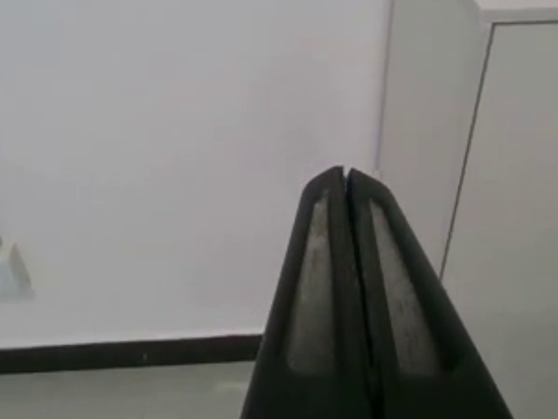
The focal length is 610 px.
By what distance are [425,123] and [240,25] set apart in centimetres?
22.0

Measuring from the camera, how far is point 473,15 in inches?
14.04

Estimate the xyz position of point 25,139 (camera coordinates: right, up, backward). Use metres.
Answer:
(-0.272, 0.074, -0.653)

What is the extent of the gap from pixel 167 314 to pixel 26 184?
0.858ft

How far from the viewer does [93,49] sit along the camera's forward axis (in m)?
0.596

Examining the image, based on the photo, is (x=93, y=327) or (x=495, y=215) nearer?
(x=495, y=215)

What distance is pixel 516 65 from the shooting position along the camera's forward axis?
36.5 cm

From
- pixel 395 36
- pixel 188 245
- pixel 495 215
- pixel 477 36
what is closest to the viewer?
pixel 477 36

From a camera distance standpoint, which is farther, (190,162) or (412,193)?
(190,162)

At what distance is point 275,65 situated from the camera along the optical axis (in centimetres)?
61.7

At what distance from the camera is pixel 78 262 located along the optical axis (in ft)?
2.509

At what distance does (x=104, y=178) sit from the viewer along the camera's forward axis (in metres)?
0.689

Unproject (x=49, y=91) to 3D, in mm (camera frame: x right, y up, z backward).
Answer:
(-234, 120, -620)

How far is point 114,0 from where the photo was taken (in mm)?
569

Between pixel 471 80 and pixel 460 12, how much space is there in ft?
0.150

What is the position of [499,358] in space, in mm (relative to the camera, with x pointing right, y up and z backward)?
(208, -141, -565)

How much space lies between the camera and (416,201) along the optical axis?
524 millimetres

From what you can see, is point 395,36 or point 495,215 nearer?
point 495,215

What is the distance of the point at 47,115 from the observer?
2.087 feet

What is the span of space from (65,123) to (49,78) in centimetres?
5.1

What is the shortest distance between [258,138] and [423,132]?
0.227 meters

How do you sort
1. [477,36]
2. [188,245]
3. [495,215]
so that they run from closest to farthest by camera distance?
[477,36]
[495,215]
[188,245]

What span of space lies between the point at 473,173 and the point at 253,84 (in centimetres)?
29.0
